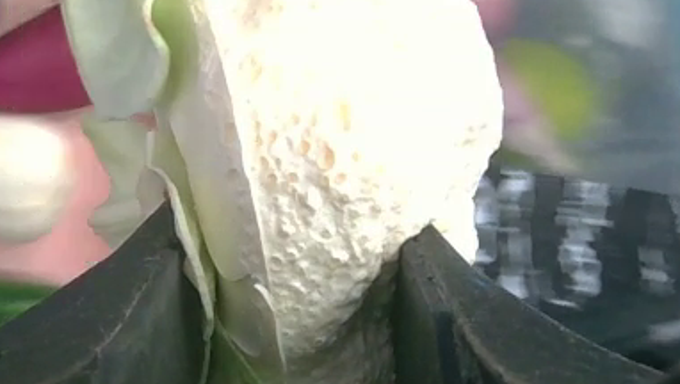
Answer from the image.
The depth of point column 11, row 86 is three hundred thirty-one millimetres.
The depth of point column 15, row 280 is three hundred fifty-seven millimetres.
The depth of point column 342, row 372 is one hundred twenty millimetres.
The depth of point column 415, row 319 is one hundred seven millimetres.
The depth of point column 324, row 281 is one hundred twelve millimetres.
